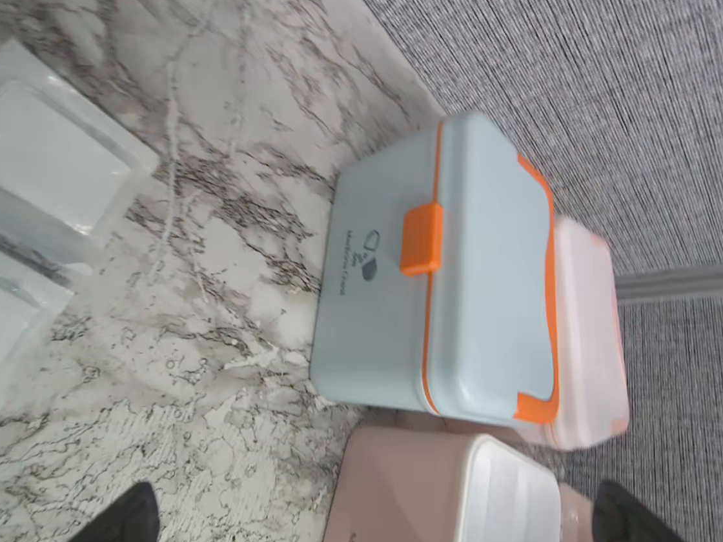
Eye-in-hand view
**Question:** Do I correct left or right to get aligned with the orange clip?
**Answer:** Right.

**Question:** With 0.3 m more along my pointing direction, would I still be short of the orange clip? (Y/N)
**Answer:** N.

